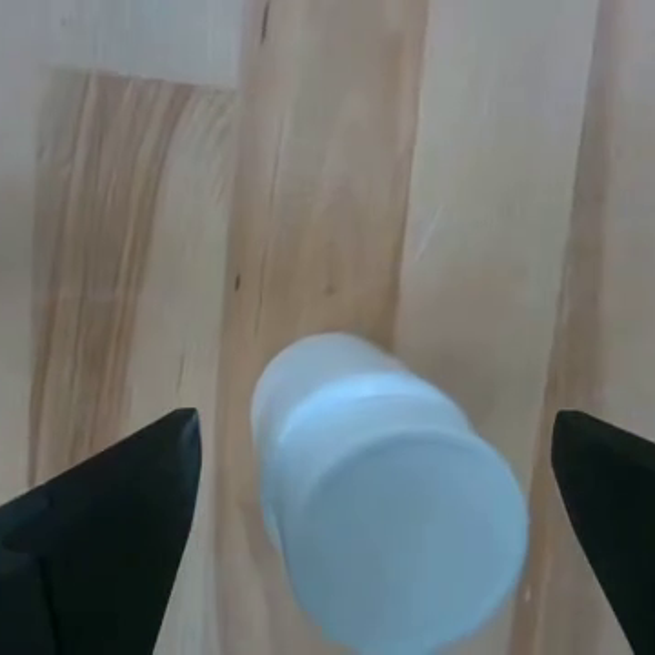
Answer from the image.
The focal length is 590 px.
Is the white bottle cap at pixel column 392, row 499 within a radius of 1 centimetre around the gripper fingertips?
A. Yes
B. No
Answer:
B.
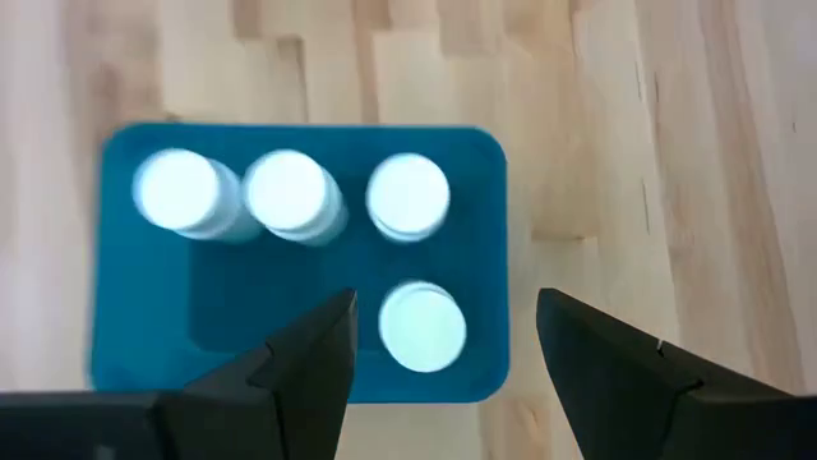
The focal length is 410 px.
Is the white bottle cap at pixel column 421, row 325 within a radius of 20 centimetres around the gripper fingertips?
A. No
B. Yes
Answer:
B.
